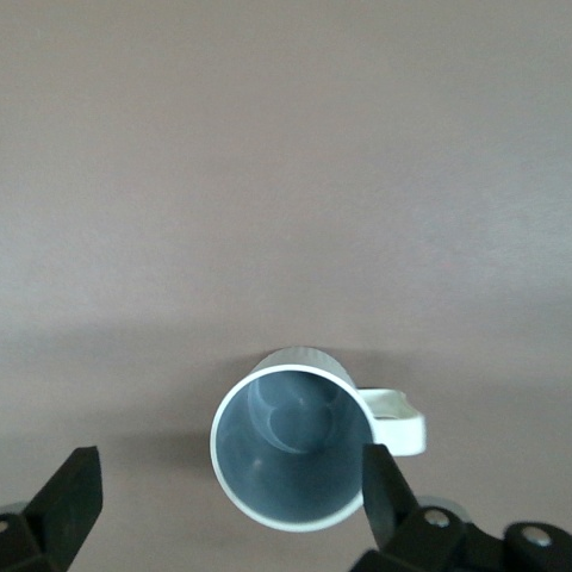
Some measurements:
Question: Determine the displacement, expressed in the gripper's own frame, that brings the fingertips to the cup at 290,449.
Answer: 0.029 metres to the right, 0.056 metres down and 0.120 metres forward

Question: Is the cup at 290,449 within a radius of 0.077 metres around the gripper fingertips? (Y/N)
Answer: N

